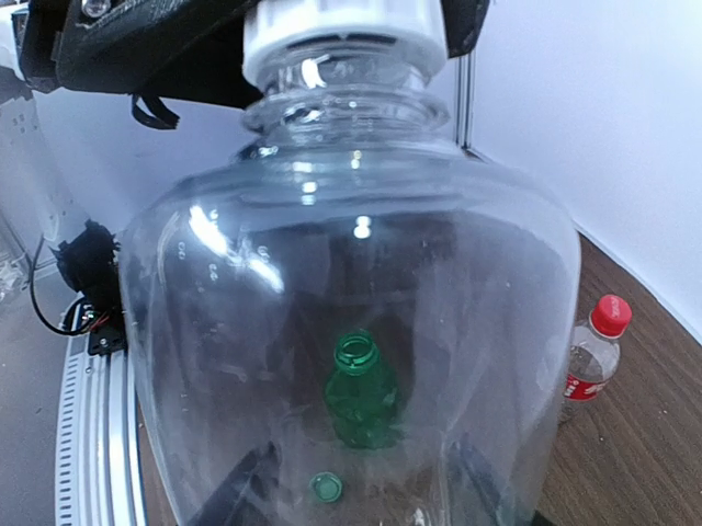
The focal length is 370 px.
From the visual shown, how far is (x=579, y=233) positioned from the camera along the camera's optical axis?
54.3 cm

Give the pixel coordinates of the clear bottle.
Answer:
(351,307)

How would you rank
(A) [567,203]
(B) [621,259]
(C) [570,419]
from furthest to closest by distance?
1. (A) [567,203]
2. (B) [621,259]
3. (C) [570,419]

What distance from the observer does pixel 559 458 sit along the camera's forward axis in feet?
0.96

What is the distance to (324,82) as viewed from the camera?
48mm

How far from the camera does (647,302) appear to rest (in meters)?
0.42

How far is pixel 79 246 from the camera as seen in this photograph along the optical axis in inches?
15.44

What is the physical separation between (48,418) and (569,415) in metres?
0.64

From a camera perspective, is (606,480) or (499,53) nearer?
(606,480)

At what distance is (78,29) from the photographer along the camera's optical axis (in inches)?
2.18

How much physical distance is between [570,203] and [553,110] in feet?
0.55

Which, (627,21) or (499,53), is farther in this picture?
(499,53)

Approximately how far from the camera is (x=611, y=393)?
335mm

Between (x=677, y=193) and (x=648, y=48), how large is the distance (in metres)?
0.20

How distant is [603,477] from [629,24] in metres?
0.56

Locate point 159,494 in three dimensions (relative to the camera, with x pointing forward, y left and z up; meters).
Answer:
(0.294, 0.203, -0.242)

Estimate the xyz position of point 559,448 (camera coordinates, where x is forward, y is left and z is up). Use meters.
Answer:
(0.302, -0.204, -0.189)

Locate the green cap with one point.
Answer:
(325, 486)

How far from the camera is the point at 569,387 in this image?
0.27m

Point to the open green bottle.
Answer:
(360, 395)
